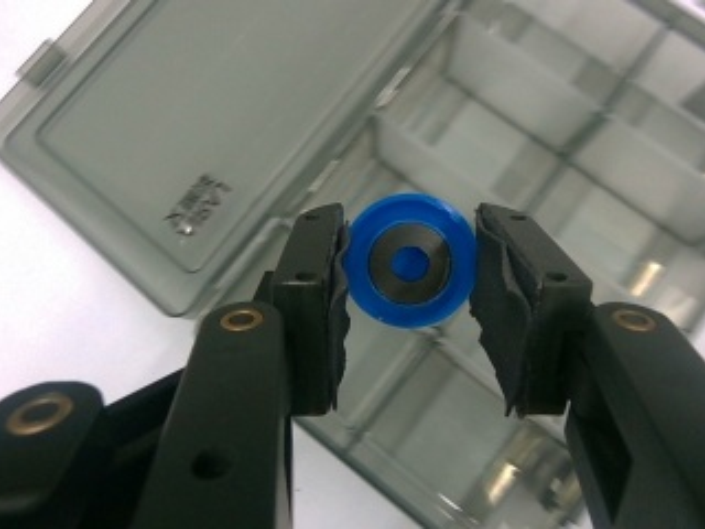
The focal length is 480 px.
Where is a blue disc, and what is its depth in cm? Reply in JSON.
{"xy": [393, 258], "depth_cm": 9.6}
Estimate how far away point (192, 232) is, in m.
0.187
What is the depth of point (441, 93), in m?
0.211
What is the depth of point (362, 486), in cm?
18.6
